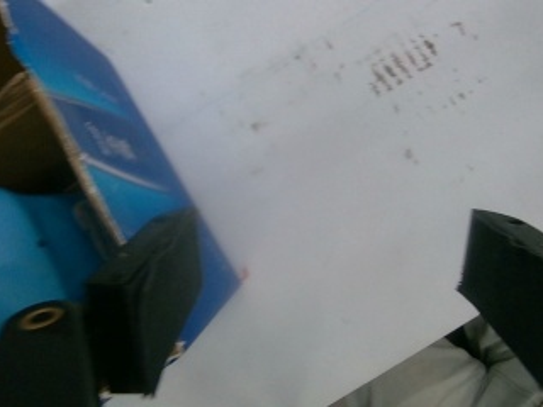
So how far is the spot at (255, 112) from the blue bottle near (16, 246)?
220 millimetres.
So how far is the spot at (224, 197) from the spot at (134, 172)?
110 millimetres.
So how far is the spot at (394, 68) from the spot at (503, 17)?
115 millimetres.
